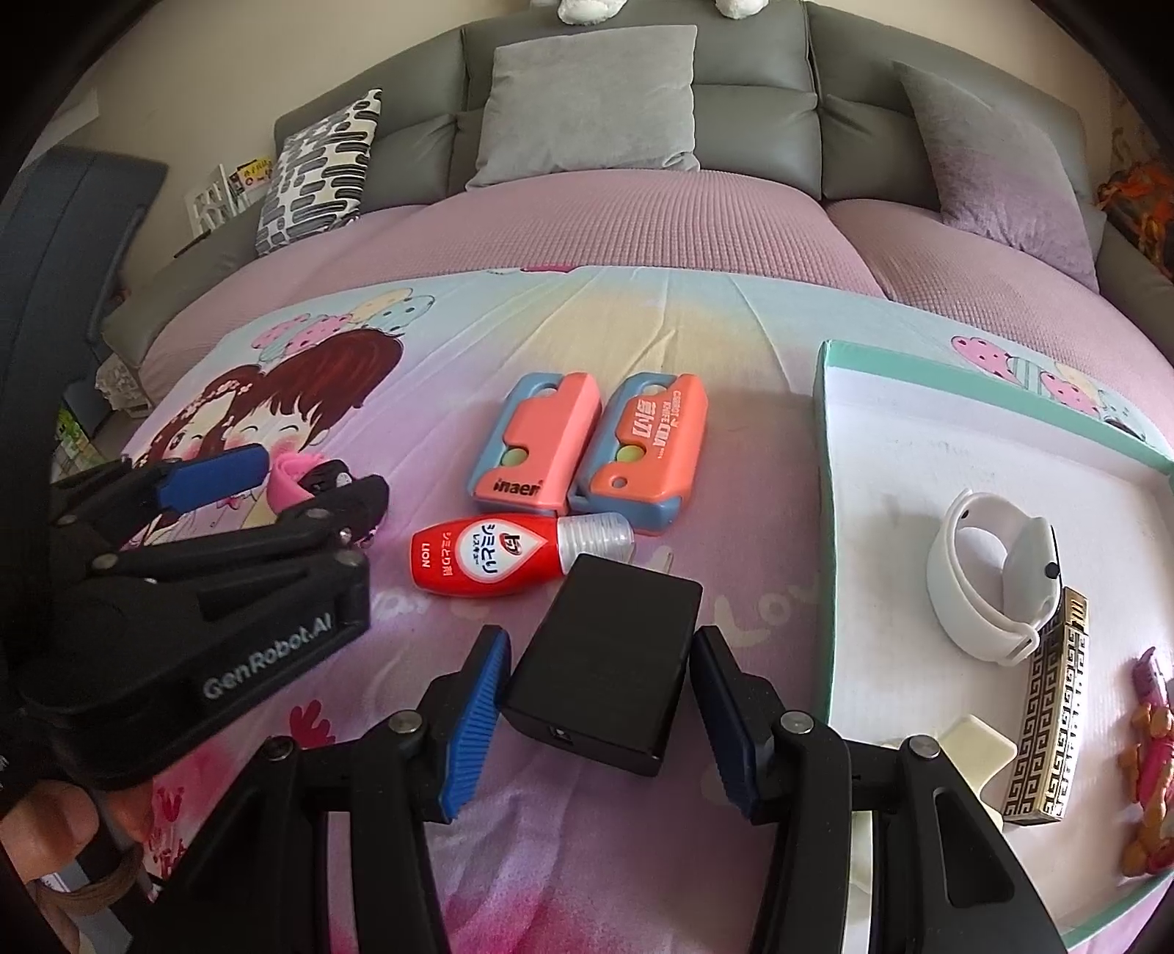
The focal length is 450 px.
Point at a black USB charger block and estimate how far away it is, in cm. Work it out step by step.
Pixel: (596, 680)
Endpoints: (531, 642), (682, 681)
Span in the image = sqrt((682 - 531)**2 + (681 - 642)**2) = 156 px
Actual span ~ 3.8 cm
Depth = focal length * actual span / span in the image = 450 * 3.8 / 156 = 11.0 cm
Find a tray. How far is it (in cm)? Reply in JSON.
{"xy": [910, 432], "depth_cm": 16.4}
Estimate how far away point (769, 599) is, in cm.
13.6
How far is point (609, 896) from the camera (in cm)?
8.9
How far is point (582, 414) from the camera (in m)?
0.176
